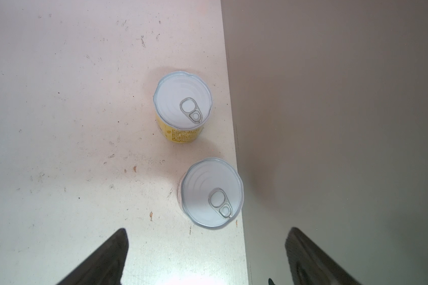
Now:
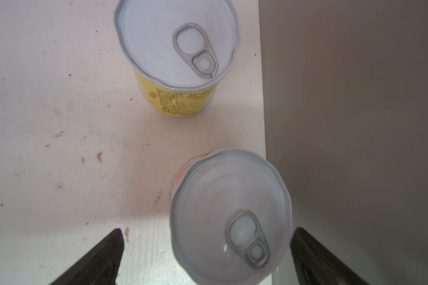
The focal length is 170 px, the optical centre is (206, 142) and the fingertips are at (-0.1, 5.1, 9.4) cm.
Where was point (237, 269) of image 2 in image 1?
[216, 218]
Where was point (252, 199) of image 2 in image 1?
[222, 183]
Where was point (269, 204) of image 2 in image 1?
[231, 185]
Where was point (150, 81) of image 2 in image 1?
[168, 125]
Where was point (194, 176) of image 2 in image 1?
[191, 172]
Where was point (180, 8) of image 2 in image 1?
[183, 90]
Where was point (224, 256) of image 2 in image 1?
[208, 211]
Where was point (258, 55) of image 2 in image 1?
[229, 104]
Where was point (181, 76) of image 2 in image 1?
[184, 123]
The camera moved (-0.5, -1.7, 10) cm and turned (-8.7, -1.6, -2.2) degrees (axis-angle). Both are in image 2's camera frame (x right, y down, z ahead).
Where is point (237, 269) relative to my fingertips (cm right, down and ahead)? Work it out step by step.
Same point in image 1: (216, 218)
Lens distortion: small
Without the rotation = (216, 218) rotated by (8.7, 1.6, 2.2) degrees = (218, 189)
Parallax in y = 189 − 269 = -80 px
Pixels from centre = 189 − 142 = 47 px
Depth = (focal length × move down − pixels from centre × move ahead) / parallax = (170 × (-1.7) − 47 × 10) / (-80) = (-289 − 470) / (-80) = -759 / (-80) = 9.5 cm
Right of the camera ≈ 1.7 cm
Down from the camera ≈ 6.6 cm
From the fingertips = (right, down, depth) − fingertips = (1.7, 6.6, 9.5) − (-0.1, 5.1, 9.4) = (1.8, 1.5, 0.1) cm
Would closing now pinch that exact spot? maybe
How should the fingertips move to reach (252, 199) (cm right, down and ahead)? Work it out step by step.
Same point in image 1: (222, 183)
Lens distortion: small
Without the rotation = (222, 183) rotated by (8.7, 1.6, 2.2) degrees = (225, 157)
Parallax in y = 157 − 199 = -42 px
Pixels from centre = 157 − 142 = 15 px
Depth = (focal length × move down − pixels from centre × move ahead) / parallax = (170 × (-1.7) − 15 × 10) / (-42) = (-289 − 150) / (-42) = -439 / (-42) = 10.5 cm
Right of the camera ≈ 2.9 cm
Down from the camera ≈ 3.3 cm
From the fingertips = (right, down, depth) − fingertips = (2.9, 3.3, 10.5) − (-0.1, 5.1, 9.4) = (3.0, -1.8, 1.1) cm
Would closing now pinch that exact spot? no
